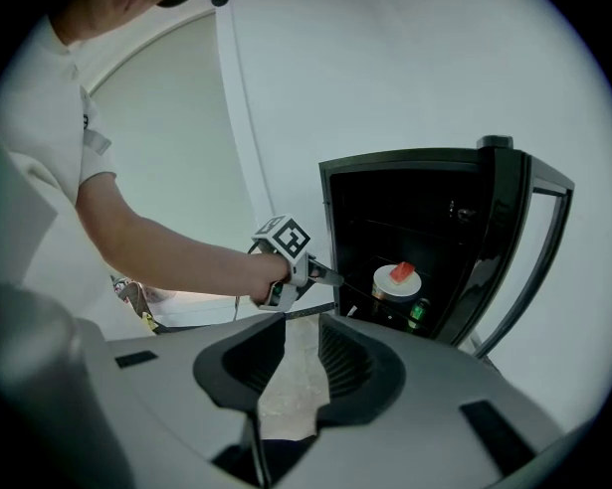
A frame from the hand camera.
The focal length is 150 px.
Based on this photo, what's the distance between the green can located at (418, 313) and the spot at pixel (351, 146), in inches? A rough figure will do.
Around 33 in, point to point.

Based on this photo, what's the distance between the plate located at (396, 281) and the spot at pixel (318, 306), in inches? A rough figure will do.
Around 34 in, point to point.

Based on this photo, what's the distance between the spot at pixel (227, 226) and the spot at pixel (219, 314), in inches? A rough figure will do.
Around 29 in, point to point.

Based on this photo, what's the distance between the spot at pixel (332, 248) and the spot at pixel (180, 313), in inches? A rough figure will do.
Around 56 in, point to point.

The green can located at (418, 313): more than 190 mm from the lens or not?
yes

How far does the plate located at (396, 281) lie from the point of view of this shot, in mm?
Maybe 439 mm.

